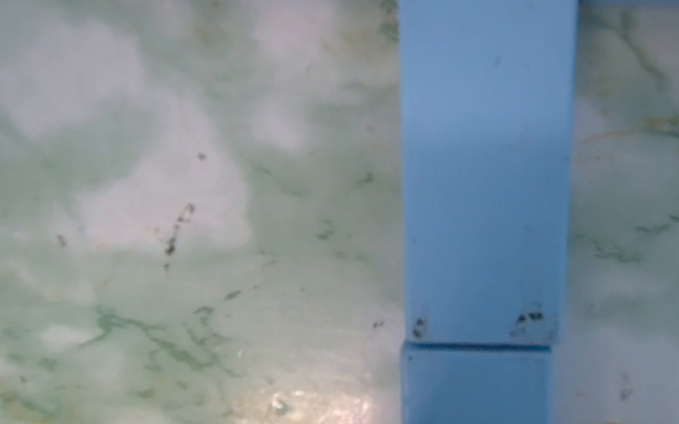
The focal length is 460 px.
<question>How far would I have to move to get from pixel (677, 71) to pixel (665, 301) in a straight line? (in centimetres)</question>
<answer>Roughly 4.4 cm in a straight line.</answer>
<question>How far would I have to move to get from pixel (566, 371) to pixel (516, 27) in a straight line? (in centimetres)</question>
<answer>Roughly 6.6 cm in a straight line.</answer>
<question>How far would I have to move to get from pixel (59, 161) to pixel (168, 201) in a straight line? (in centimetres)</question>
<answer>Roughly 2.4 cm in a straight line.</answer>
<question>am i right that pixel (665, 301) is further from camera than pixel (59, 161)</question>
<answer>no</answer>
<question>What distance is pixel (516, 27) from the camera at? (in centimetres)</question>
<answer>Pixel (516, 27) sits about 7.1 cm away.</answer>
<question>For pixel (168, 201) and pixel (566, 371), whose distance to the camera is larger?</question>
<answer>The more distant is pixel (168, 201).</answer>
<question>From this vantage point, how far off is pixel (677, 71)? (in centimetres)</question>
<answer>I'd estimate 7.6 cm.</answer>
